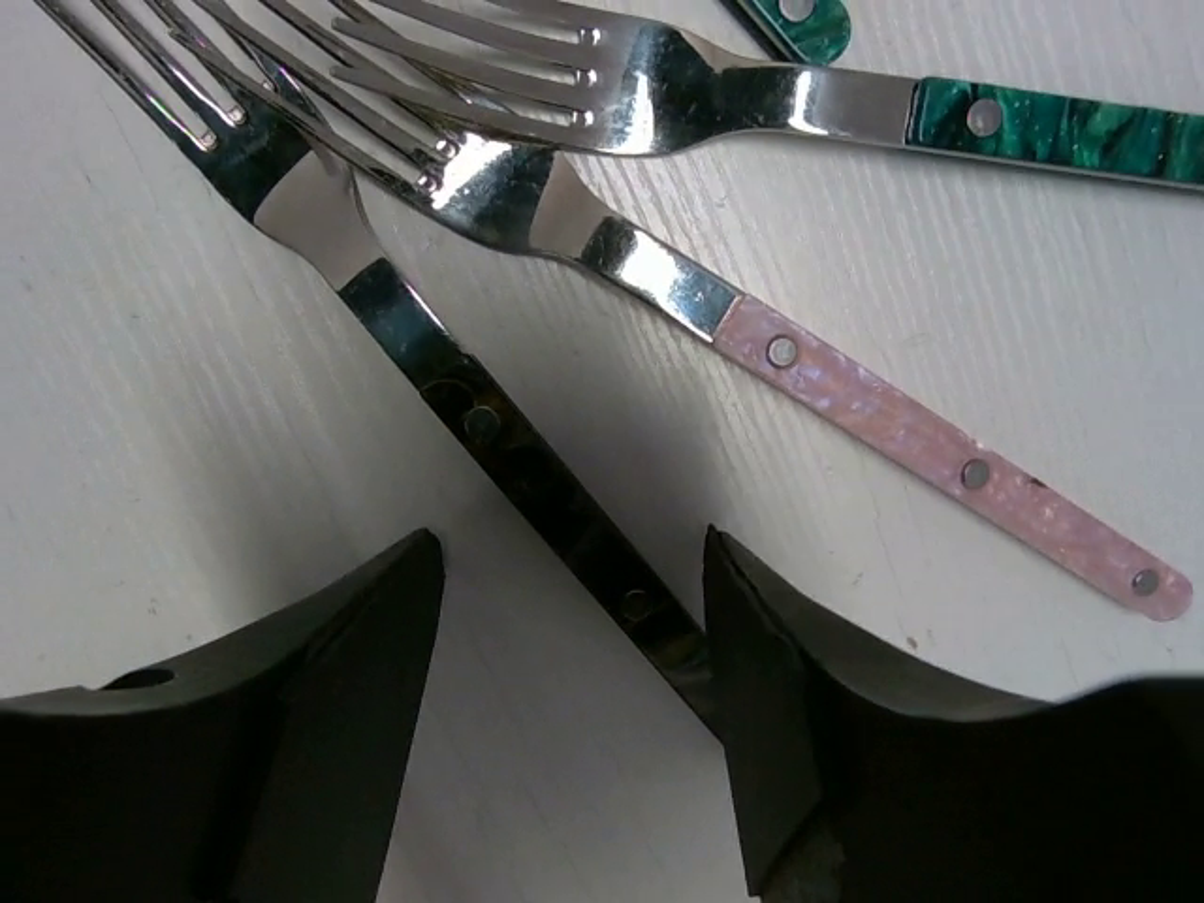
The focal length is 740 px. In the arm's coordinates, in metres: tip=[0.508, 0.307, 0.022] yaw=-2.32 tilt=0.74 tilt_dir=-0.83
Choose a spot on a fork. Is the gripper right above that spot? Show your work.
Fork: pixel (653, 89)
Going straight down, the gripper lands at: (571, 544)
Gap right in the image ≈ 0.014 m
Gap up in the image ≈ 0.086 m
Image right, in the arm's axes = (cos(yaw), sin(yaw)) = (cos(-2.32), sin(-2.32)) = (-0.681, -0.732)
Image up, in the arm's axes = (-sin(yaw), cos(yaw)) = (0.732, -0.681)
Move = gap right * image right + gap up * image up = 0.014 * (-0.681, -0.732) + 0.086 * (0.732, -0.681) = (0.053, -0.069) m
Target = tip + move = (0.508, 0.307) + (0.053, -0.069) = (0.561, 0.238) m
Length of the move = sqrt(0.053^2 + (-0.069)^2) = 0.087 m
Lined up (within 0.02 m)? 0.087 >= 0.02, so no
